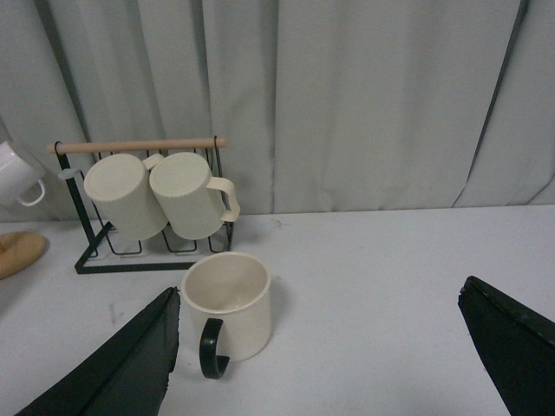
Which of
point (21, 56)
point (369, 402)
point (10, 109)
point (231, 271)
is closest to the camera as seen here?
point (369, 402)

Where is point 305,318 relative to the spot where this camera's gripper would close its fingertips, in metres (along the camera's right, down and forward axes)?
(0.026, 0.107, 0.321)

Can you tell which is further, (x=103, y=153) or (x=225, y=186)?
(x=103, y=153)

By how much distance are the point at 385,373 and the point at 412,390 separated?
29mm

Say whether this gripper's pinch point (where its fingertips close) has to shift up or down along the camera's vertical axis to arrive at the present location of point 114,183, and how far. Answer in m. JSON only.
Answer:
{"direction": "up", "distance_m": 0.057}

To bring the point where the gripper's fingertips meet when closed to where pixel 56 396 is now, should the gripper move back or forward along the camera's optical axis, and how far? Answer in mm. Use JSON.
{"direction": "back", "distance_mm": 39}

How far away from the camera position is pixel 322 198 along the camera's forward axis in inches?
23.55

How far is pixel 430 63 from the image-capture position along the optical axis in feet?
1.524

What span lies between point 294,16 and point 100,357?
44.3 centimetres

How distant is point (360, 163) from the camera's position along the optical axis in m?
0.554

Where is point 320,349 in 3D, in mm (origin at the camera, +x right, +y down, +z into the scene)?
(47, 153, 382)

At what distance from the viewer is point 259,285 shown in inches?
15.57

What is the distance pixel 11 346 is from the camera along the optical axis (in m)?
0.395

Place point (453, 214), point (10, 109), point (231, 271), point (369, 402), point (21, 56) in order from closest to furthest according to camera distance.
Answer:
point (369, 402)
point (231, 271)
point (21, 56)
point (10, 109)
point (453, 214)

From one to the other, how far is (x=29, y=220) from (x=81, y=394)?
702 mm

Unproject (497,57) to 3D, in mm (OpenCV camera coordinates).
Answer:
(294, -207, 458)

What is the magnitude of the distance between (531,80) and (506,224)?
0.234 meters

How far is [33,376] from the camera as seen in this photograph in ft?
1.183

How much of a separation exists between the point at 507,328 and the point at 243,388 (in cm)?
31.8

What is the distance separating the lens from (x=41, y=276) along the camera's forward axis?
497mm

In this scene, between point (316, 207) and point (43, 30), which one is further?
point (316, 207)

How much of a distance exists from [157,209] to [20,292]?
0.749ft

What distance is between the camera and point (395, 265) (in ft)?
1.643

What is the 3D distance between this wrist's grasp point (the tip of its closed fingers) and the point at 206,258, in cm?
30.5

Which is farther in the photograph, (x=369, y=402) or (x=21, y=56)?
(x=21, y=56)

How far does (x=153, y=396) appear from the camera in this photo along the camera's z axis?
8.3 cm

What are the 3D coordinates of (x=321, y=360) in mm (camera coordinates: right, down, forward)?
(47, 160, 370)
